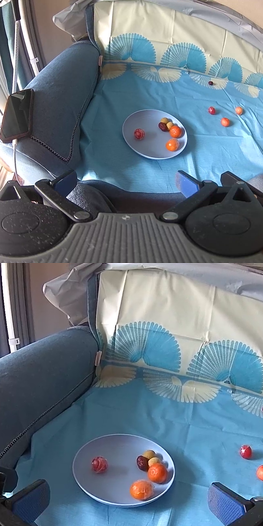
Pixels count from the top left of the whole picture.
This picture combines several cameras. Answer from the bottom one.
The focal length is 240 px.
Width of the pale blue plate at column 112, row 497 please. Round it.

20 cm

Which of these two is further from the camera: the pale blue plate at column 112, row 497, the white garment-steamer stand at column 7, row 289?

the white garment-steamer stand

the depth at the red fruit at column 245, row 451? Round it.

51 cm

